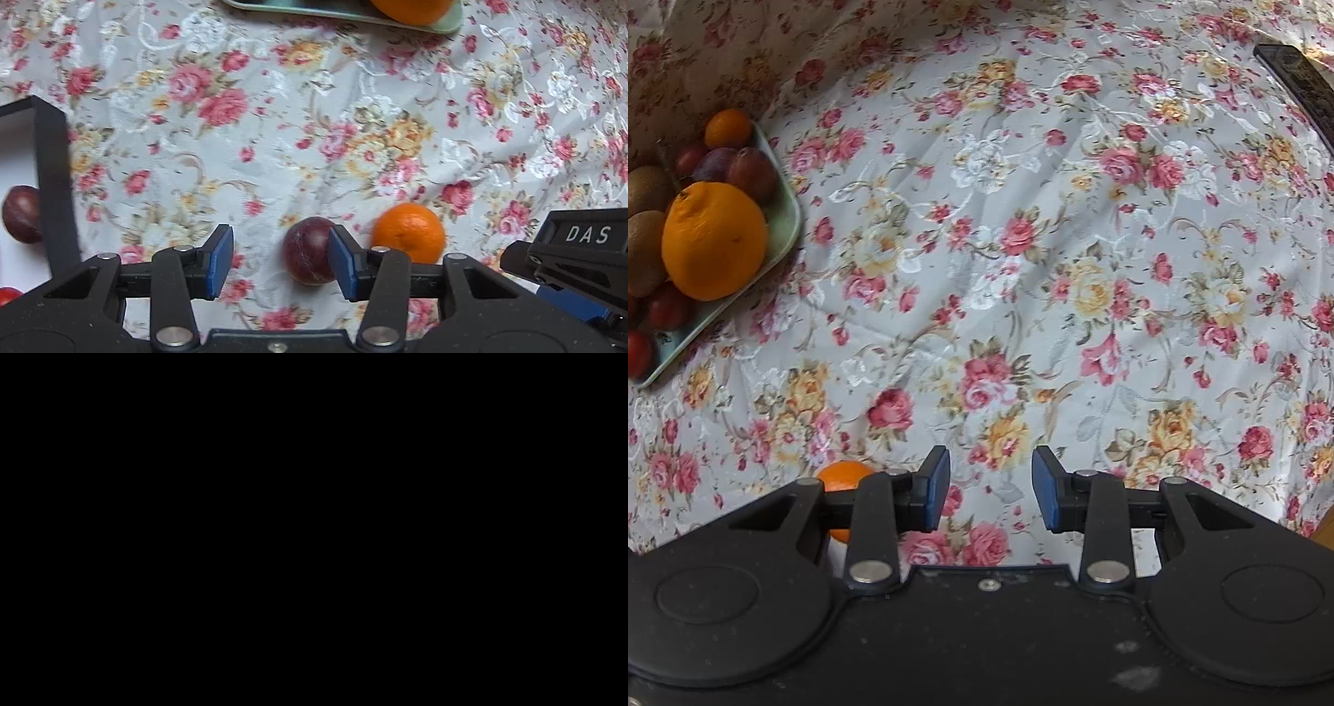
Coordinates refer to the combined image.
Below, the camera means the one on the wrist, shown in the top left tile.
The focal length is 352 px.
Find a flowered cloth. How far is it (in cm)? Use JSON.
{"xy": [275, 109], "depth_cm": 20.8}
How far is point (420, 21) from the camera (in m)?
0.198
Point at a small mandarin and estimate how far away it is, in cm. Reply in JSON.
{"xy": [408, 233], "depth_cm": 16.4}
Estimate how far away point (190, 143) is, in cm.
20.2
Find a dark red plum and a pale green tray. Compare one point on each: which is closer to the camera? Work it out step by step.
Dark red plum: pixel (307, 251), depth ≈ 16.5 cm
Pale green tray: pixel (323, 7), depth ≈ 22.0 cm
Compare the depths: 16.5 < 22.0
Closer to the camera: dark red plum
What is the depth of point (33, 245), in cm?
18.1
